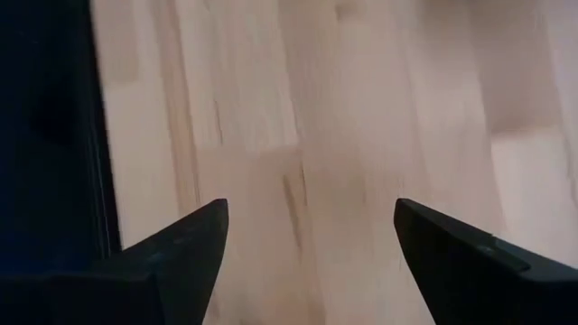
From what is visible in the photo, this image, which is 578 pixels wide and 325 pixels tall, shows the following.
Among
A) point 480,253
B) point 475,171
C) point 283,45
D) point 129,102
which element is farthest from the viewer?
point 129,102

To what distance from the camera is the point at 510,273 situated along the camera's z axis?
0.199 feet

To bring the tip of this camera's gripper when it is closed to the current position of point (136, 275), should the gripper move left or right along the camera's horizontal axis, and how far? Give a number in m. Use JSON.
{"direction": "left", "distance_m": 0.038}

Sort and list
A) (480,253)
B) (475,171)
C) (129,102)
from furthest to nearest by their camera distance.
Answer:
(129,102) > (475,171) > (480,253)

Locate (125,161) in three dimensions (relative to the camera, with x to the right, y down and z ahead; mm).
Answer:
(-161, -1, 285)

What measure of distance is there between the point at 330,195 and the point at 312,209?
0.063 feet

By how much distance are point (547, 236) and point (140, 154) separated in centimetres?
33.8

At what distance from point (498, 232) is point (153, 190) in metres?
0.289

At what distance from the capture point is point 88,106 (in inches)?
11.48

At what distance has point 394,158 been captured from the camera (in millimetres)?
227

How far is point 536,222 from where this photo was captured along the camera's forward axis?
0.206 meters

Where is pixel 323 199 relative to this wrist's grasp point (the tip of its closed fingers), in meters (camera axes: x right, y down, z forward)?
(0.017, 0.011, 0.131)

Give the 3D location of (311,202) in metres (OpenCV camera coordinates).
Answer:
(0.018, 0.033, 0.242)

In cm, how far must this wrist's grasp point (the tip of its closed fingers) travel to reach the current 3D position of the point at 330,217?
13.4

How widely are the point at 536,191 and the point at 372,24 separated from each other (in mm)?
171

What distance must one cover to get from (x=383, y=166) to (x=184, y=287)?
19.1 cm

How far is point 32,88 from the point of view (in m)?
0.305

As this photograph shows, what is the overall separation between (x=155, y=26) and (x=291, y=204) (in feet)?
0.691

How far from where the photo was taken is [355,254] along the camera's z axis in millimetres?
234

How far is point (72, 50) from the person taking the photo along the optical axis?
0.967 ft

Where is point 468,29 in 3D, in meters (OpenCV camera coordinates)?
(0.132, -0.098, 0.215)

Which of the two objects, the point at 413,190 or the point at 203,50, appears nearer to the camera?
the point at 413,190

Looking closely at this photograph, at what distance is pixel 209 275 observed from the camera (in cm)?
8.4

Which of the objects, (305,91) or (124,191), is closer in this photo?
(305,91)

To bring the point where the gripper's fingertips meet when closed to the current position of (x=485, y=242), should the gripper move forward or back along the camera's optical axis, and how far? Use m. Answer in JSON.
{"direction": "back", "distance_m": 0.036}

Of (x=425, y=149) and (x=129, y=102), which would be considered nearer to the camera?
(x=425, y=149)

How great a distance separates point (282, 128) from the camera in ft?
0.814
